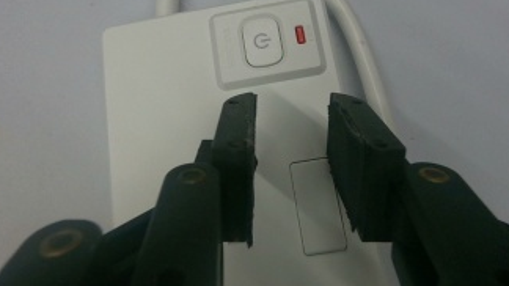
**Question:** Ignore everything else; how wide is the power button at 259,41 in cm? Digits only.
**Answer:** 1.3

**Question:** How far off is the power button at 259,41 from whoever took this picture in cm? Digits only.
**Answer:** 12.0

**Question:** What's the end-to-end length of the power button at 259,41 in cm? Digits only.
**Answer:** 1.9

